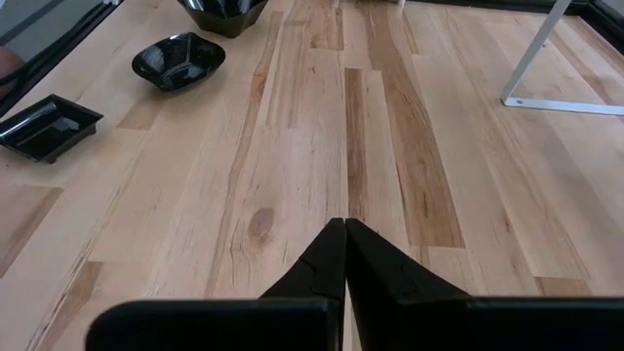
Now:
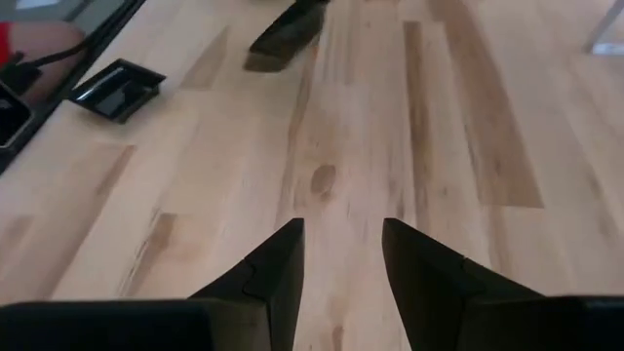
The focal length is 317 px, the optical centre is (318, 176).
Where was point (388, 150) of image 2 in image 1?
[326, 193]
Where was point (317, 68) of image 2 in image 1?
[261, 111]
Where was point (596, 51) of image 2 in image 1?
[508, 103]
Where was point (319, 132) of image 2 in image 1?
[259, 174]
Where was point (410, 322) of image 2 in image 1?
on the gripper
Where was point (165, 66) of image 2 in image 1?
[102, 105]
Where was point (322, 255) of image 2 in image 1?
hidden
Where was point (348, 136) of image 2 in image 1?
[288, 180]
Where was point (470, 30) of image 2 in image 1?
[404, 79]
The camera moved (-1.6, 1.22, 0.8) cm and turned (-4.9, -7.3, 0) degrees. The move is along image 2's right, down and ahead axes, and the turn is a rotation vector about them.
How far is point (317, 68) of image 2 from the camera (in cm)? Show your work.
Match in image 1: (261, 111)
Lens distortion: small
Corrected for the turn = (261, 111) rotated by (4.9, 7.3, 0) degrees = (301, 83)
Disparity in x = 301 - 317 = -16 px
Pixels from centre = 301 - 318 = -17 px
Depth = (focal length * move right - pixels from centre * move ahead) / disparity = (317 * (-1.6) - (-17) * 0.8) / (-16) = (-507.2 - (-13.6)) / (-16) = -493.6 / (-16) = 30.9 cm
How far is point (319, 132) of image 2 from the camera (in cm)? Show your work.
Match in image 1: (259, 174)
Lens distortion: small
Corrected for the turn = (259, 174) rotated by (4.9, 7.3, 0) degrees = (300, 147)
Disparity in x = 300 - 319 = -19 px
Pixels from centre = 300 - 318 = -18 px
Depth = (focal length * move right - pixels from centre * move ahead) / disparity = (317 * (-1.6) - (-18) * 0.8) / (-19) = (-507.2 - (-14.4)) / (-19) = -492.8 / (-19) = 25.9 cm
